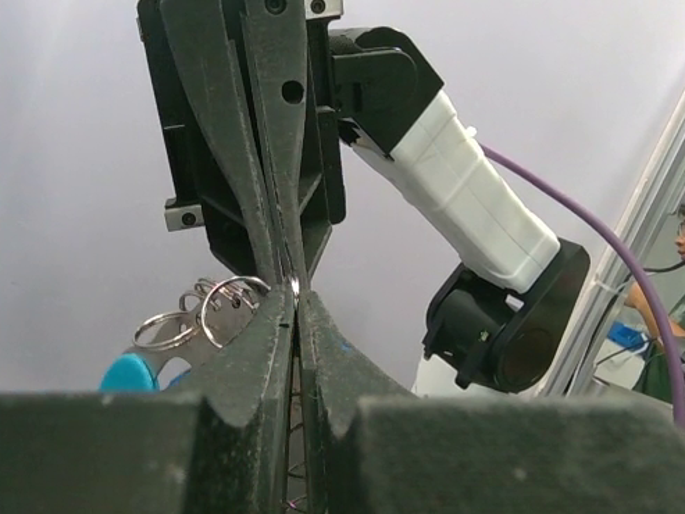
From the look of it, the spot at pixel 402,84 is 301 millimetres from the camera.
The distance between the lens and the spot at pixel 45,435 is 31 millimetres.
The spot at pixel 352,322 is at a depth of 765 millimetres.
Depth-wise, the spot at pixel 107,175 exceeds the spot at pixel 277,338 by 584 millimetres.
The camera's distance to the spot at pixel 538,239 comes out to 421 millimetres.
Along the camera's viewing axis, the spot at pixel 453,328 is 461 millimetres out.
